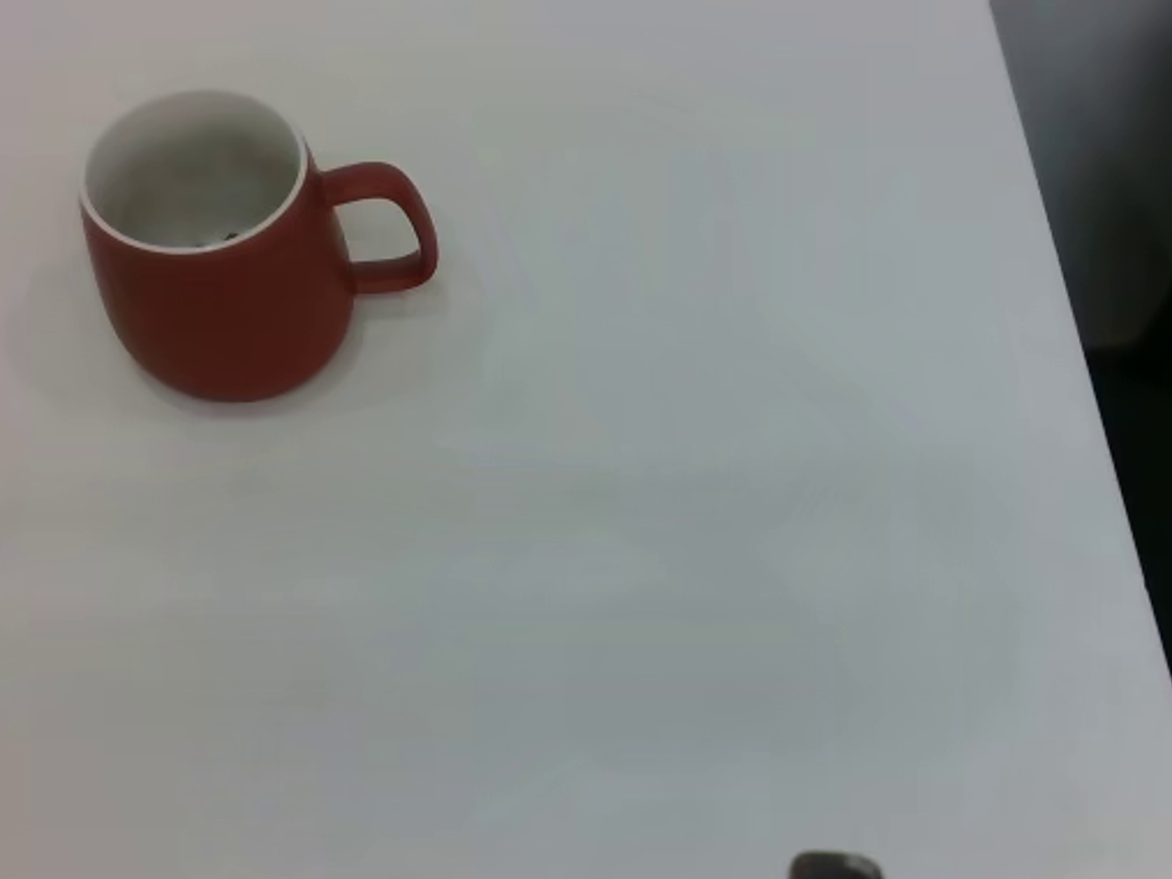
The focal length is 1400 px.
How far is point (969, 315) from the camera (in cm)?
59.4
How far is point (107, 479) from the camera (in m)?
0.543
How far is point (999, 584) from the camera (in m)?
0.533
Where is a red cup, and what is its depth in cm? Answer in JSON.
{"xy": [213, 264], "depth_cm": 49.3}
